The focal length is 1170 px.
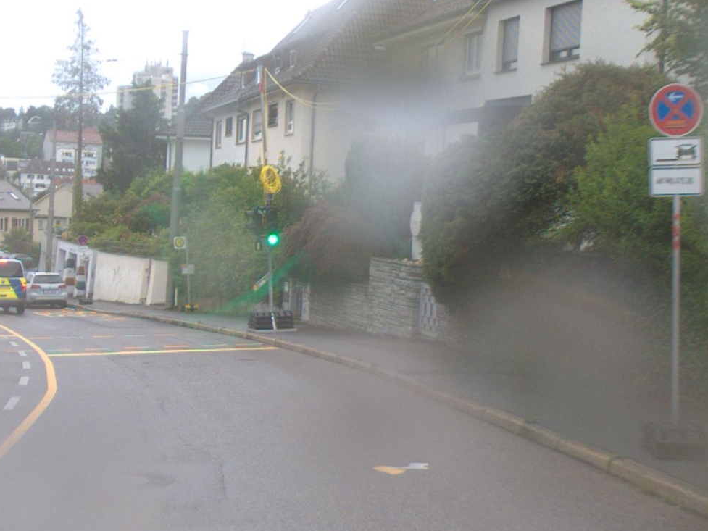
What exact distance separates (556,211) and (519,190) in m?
0.78

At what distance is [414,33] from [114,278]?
868 inches

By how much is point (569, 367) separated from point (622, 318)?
4.84ft

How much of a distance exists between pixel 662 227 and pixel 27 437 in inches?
327

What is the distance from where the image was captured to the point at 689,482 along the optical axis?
8231 millimetres

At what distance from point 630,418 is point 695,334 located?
2.80 meters

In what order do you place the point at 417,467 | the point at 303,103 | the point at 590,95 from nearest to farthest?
the point at 417,467
the point at 590,95
the point at 303,103

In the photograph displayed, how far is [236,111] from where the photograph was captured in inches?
2411

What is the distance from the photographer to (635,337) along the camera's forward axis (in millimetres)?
15576

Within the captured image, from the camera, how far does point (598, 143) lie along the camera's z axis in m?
18.6

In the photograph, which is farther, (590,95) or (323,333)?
(323,333)

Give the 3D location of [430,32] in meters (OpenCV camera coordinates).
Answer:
(2.33, -6.80, 36.23)

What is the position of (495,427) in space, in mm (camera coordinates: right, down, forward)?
(1459, 1597, 12165)

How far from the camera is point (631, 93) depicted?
62.1 ft

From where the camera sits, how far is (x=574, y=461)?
32.5ft

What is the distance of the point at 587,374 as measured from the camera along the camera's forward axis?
1686cm

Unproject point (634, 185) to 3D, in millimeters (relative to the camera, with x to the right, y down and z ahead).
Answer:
(3627, -994, 15381)

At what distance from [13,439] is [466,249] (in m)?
10.5

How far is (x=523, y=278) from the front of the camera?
20151 millimetres

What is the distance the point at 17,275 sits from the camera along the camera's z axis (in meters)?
42.1

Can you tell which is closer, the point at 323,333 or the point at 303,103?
the point at 323,333

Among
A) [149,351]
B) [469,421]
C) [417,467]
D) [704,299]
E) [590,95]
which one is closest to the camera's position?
[417,467]

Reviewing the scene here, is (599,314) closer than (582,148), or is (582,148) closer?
(599,314)
